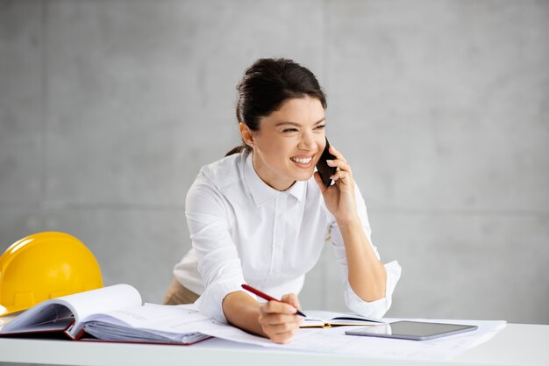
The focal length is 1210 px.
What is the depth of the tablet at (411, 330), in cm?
240.4
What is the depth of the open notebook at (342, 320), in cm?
252.7
